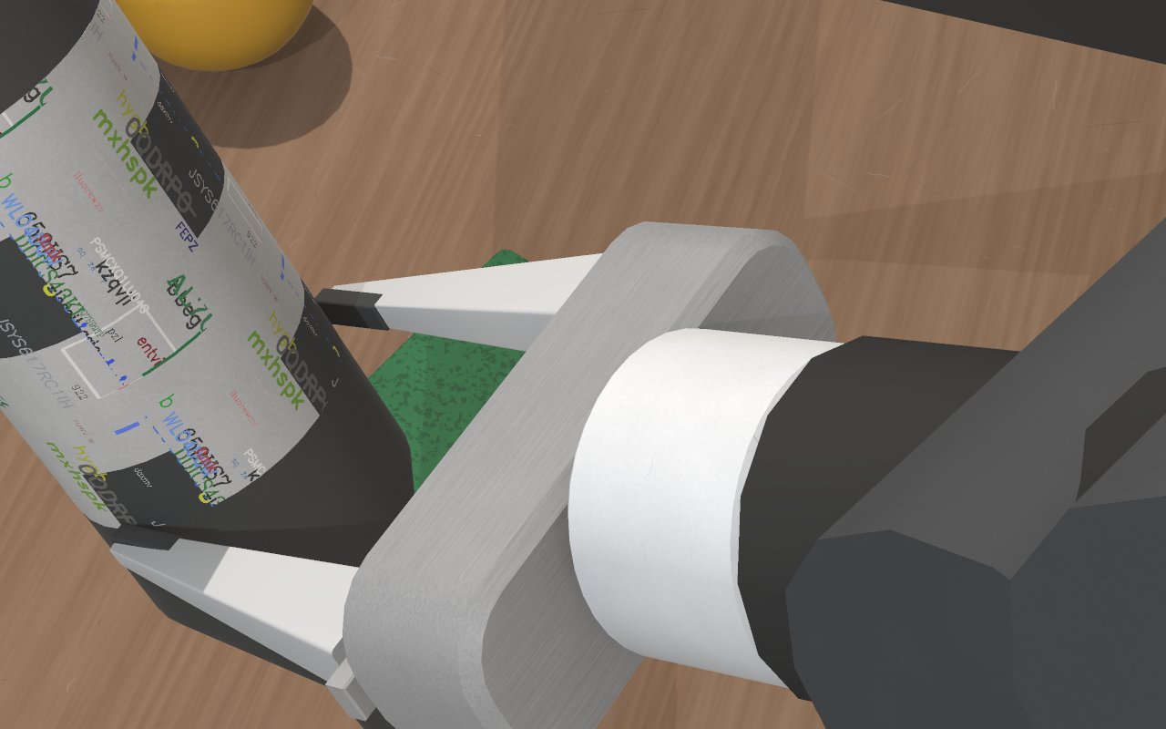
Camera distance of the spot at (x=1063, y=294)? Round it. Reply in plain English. Estimated at 0.92 m.
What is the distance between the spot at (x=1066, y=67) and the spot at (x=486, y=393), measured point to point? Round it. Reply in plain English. roughly 0.29 m
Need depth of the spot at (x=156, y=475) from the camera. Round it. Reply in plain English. I'd estimate 0.59 m.
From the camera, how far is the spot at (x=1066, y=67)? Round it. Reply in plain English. It's 0.99 m away.
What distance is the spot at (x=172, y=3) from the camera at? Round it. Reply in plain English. It's roughly 0.93 m from the lens.
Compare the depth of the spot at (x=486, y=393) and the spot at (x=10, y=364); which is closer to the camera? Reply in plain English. The spot at (x=10, y=364) is the nearer one.
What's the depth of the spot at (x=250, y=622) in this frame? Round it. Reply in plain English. 0.55 m or so.
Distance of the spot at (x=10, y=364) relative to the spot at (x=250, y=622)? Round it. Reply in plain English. approx 0.08 m
